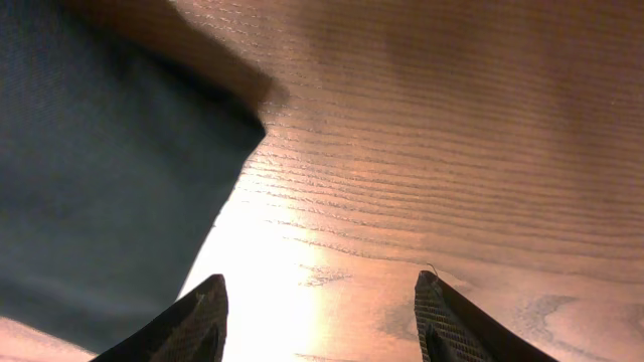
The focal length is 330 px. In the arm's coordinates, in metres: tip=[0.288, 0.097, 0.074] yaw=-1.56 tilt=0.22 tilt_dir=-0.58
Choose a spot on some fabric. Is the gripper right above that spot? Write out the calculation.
Fabric: at (131, 140)
Spot straight below the gripper: (300, 204)
Error right in the image ≈ -0.081 m
Error up in the image ≈ 0.037 m
Image right, in the arm's axes = (cos(yaw), sin(yaw)) = (cos(-1.56), sin(-1.56)) = (0.011, -1.000)
Image up, in the arm's axes = (-sin(yaw), cos(yaw)) = (1.000, 0.011)
Move = error right × image right + error up × image up = -0.081 × (0.011, -1.000) + 0.037 × (1.000, 0.011) = (0.036, 0.081) m
Goal = tip + move = (0.288, 0.097) + (0.036, 0.081) = (0.324, 0.178) m
Length of the move = √(0.036² + 0.081²) = 0.089 m
Lined up (within 0.02 m)? 0.089 ≥ 0.02, so no
